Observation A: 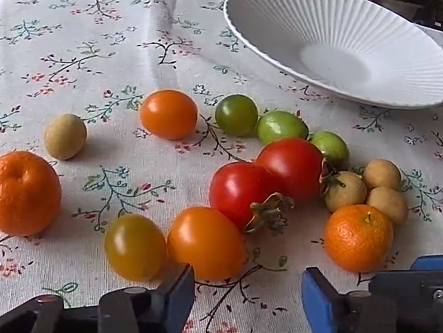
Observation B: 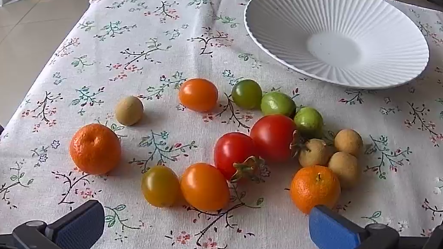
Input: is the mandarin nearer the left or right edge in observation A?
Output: left
